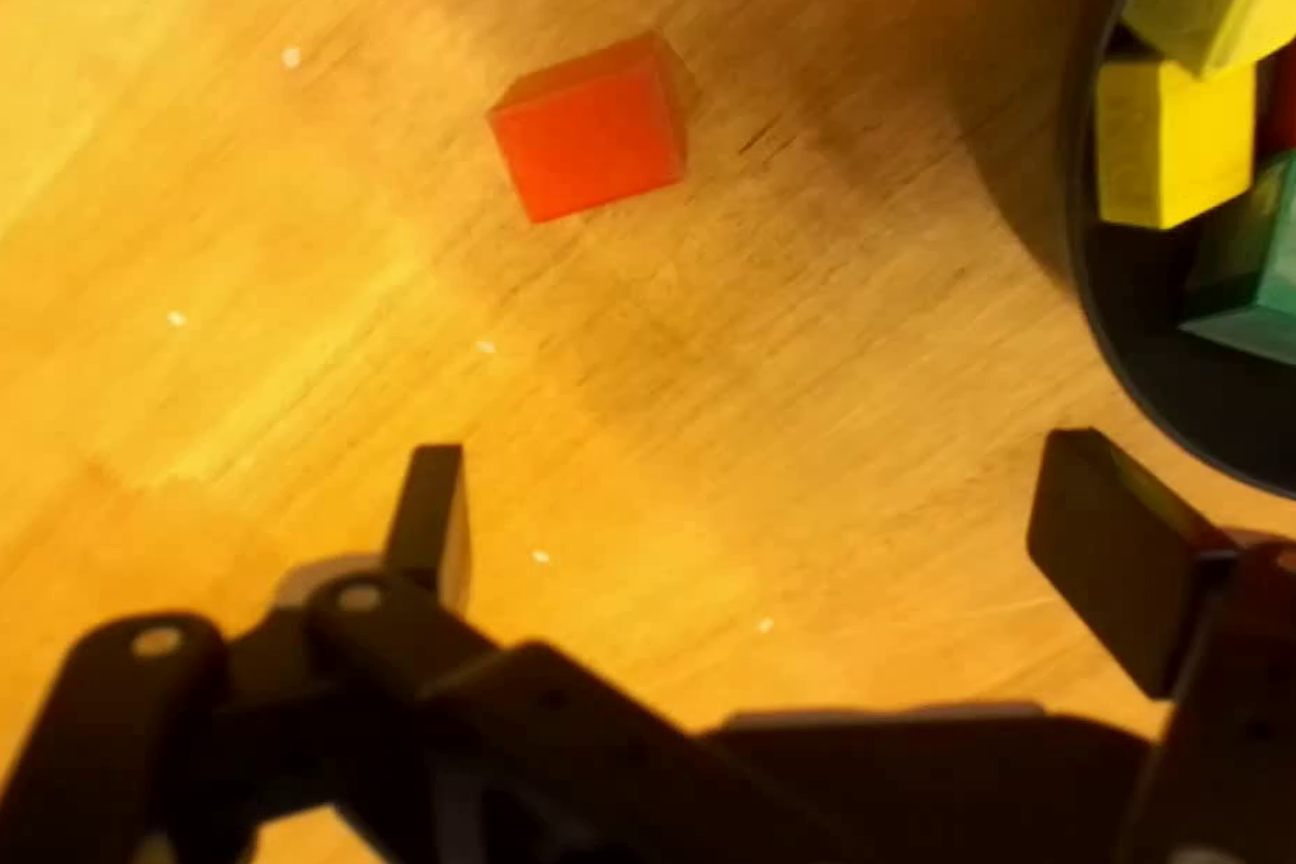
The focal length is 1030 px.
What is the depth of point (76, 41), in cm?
25.9
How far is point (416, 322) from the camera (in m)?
0.284
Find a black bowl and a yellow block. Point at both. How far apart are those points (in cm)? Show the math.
Black bowl: at (1275, 462), depth ≈ 22.2 cm
Yellow block: at (1175, 151), depth ≈ 21.0 cm
Gap across the image ≈ 6.9 cm
Depth gap = 22.2 - 21.0 = 1.2 cm
Total distance = √(gap across the image² + depth gap²) = √(6.9² + 1.2²) = 7.0 cm
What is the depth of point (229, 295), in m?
0.286
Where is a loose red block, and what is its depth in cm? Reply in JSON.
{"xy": [589, 138], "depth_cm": 22.3}
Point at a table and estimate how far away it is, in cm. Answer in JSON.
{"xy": [69, 412], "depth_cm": 30.9}
